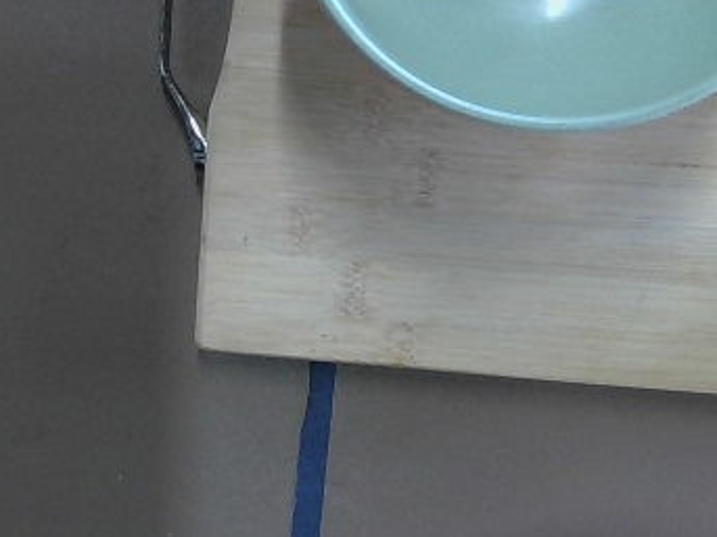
distance camera the wooden board at (519, 285)
Answer in centimetres. Answer: 32.6
distance camera the spot at (293, 151)
Answer in centimetres. Answer: 31.2
distance camera the spot at (366, 7)
Answer in centimetres. Answer: 25.6
distance camera the spot at (715, 527)
Answer in centimetres. Answer: 35.5
distance camera the spot at (571, 147)
Answer in centimetres. Answer: 31.9
distance camera the spot at (440, 164)
Answer in centimetres. Answer: 31.6
how far between the wooden board at (519, 285) and the spot at (366, 7)
Answer in centimetres. Answer: 11.4
how far away is the spot at (7, 19) from the camera in this shot
Answer in centimetres. Answer: 31.3
